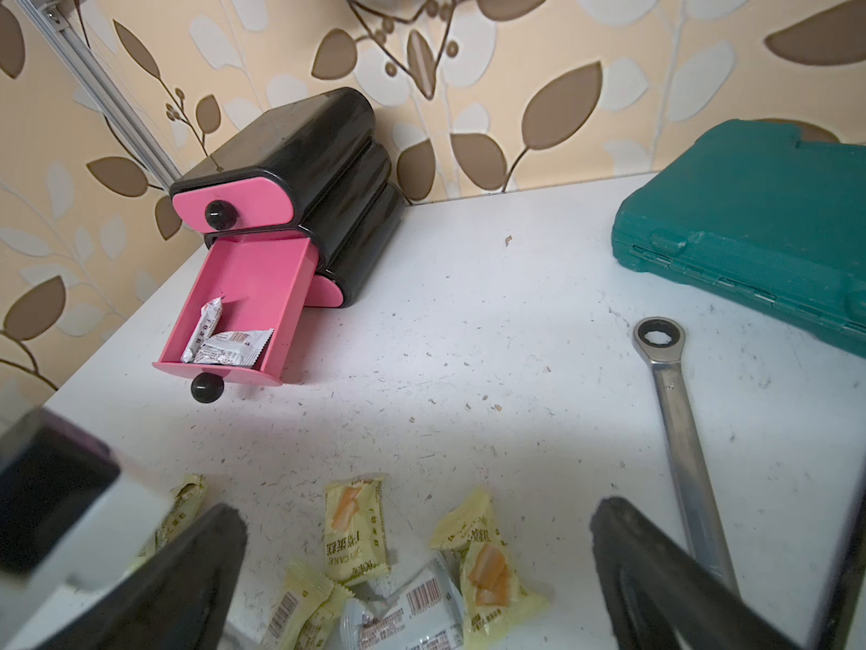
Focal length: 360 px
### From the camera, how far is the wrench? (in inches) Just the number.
8.5

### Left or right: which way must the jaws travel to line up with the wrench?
right

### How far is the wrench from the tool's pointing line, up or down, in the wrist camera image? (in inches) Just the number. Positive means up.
-4.4

